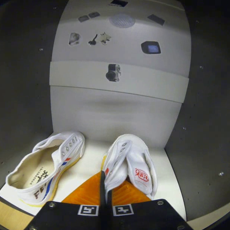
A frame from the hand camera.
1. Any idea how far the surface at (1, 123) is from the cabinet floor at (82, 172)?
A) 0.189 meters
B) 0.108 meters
A) 0.189 meters
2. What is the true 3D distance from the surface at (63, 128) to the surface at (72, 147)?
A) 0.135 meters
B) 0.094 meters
A) 0.135 meters
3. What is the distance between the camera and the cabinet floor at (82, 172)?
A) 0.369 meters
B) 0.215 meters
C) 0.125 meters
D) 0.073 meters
B) 0.215 meters
